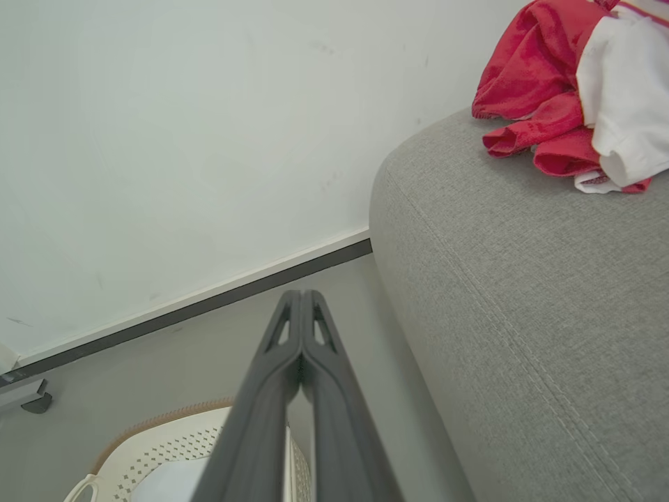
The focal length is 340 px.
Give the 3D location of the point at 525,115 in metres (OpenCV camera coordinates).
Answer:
(0.166, -0.118, 0.313)

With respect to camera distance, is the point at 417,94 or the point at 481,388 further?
the point at 417,94

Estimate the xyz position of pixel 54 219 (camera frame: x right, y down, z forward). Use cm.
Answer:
(-56.7, -6.7, 63.4)

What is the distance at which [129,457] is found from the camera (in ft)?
1.438

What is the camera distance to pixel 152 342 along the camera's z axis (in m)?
0.814

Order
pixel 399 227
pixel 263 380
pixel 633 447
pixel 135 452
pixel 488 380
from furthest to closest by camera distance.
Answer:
pixel 135 452 → pixel 399 227 → pixel 488 380 → pixel 633 447 → pixel 263 380

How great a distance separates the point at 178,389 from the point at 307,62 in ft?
2.214

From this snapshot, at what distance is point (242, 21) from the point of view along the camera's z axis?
52.6cm

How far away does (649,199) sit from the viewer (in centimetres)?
21.1

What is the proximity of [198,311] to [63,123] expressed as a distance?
482 mm

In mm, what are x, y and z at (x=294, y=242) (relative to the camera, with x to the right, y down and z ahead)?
(-94, -18, 765)

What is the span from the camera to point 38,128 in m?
0.544

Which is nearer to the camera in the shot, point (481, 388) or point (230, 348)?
point (481, 388)

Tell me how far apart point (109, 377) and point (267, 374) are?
922 millimetres

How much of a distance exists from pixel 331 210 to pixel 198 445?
504 mm

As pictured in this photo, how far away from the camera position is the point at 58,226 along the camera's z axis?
2.115ft

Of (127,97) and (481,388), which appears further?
(127,97)

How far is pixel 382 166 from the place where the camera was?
1.457 ft

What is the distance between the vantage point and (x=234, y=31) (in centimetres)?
53.1

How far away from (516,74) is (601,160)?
0.410ft

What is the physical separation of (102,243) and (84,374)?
386mm

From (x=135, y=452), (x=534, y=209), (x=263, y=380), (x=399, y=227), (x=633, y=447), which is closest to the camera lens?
(x=263, y=380)

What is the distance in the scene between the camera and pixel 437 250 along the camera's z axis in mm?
290
